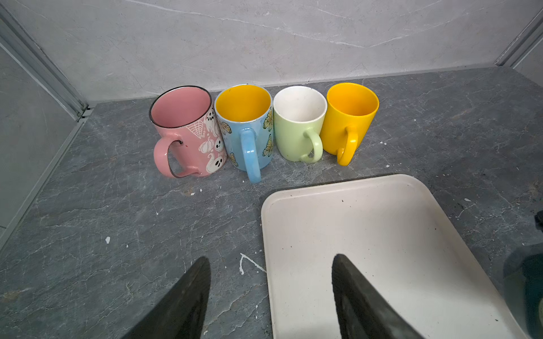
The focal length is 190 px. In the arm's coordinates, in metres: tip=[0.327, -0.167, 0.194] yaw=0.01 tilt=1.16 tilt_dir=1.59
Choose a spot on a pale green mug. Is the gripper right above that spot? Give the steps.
Pale green mug: pixel (300, 105)
Spot straight below the gripper: (273, 304)
Offset right in the picture ≈ 0.053 m
Offset up in the picture ≈ 0.256 m
Picture right, in the arm's axes = (cos(yaw), sin(yaw)) = (cos(0.01), sin(0.01)) = (1.000, 0.010)
Picture up, in the arm's axes = (-sin(yaw), cos(yaw)) = (-0.010, 1.000)
Move = offset right · picture right + offset up · picture up = 0.053 · (1.000, 0.010) + 0.256 · (-0.010, 1.000) = (0.050, 0.257) m
Target = tip + move = (0.327, -0.167) + (0.050, 0.257) = (0.377, 0.090) m
Length of the move = √(0.050² + 0.257²) = 0.262 m
Lined up (within 0.02 m)? 0.262 ≥ 0.02, so no
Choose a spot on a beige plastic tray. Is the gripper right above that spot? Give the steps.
Beige plastic tray: pixel (379, 220)
Spot straight below the gripper: (273, 304)
Offset right in the picture ≈ 0.163 m
Offset up in the picture ≈ 0.095 m
Picture right, in the arm's axes = (cos(yaw), sin(yaw)) = (cos(0.01), sin(0.01)) = (1.000, 0.010)
Picture up, in the arm's axes = (-sin(yaw), cos(yaw)) = (-0.010, 1.000)
Move = offset right · picture right + offset up · picture up = 0.163 · (1.000, 0.010) + 0.095 · (-0.010, 1.000) = (0.162, 0.097) m
Target = tip + move = (0.327, -0.167) + (0.162, 0.097) = (0.489, -0.070) m
Length of the move = √(0.162² + 0.097²) = 0.189 m
Lined up (within 0.02 m)? 0.189 ≥ 0.02, so no
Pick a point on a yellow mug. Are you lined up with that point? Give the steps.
Yellow mug: pixel (353, 101)
Spot straight below the gripper: (273, 304)
Offset right in the picture ≈ 0.148 m
Offset up in the picture ≈ 0.268 m
Picture right, in the arm's axes = (cos(yaw), sin(yaw)) = (cos(0.01), sin(0.01)) = (1.000, 0.010)
Picture up, in the arm's axes = (-sin(yaw), cos(yaw)) = (-0.010, 1.000)
Move = offset right · picture right + offset up · picture up = 0.148 · (1.000, 0.010) + 0.268 · (-0.010, 1.000) = (0.145, 0.269) m
Target = tip + move = (0.327, -0.167) + (0.145, 0.269) = (0.472, 0.102) m
Length of the move = √(0.145² + 0.269²) = 0.306 m
Lined up (within 0.02 m)? 0.306 ≥ 0.02, so no
